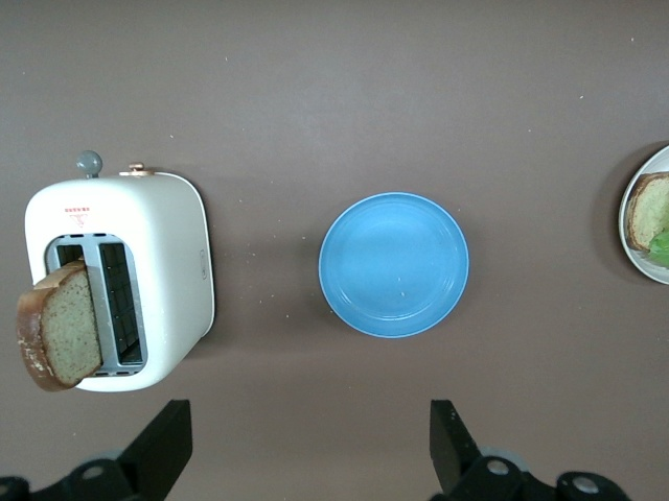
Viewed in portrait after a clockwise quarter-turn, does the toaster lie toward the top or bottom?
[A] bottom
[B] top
B
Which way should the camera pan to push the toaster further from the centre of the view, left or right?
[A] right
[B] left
A
